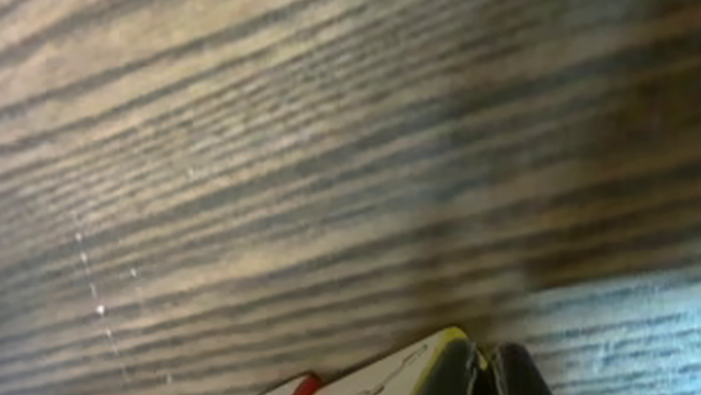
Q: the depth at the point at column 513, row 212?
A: 4.1 in
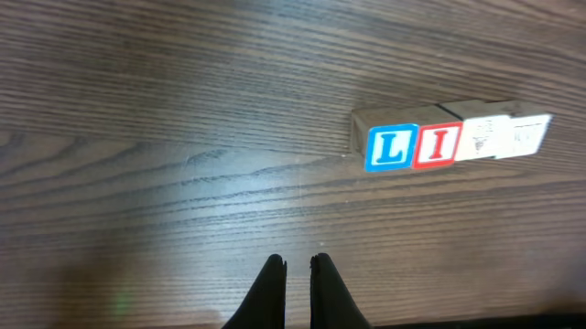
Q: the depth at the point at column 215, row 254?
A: 9.2 in
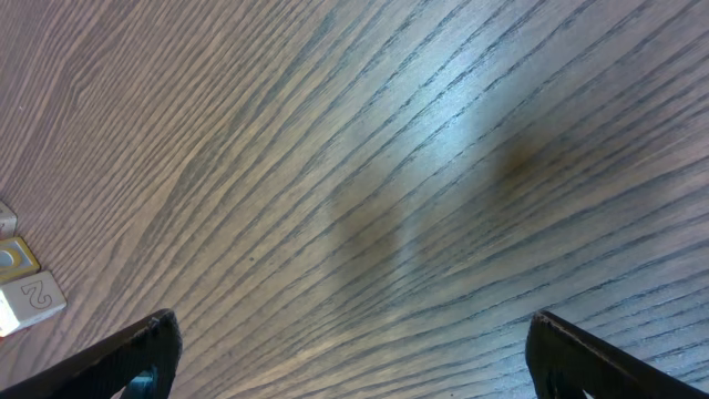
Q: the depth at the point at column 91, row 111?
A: 8.5 in
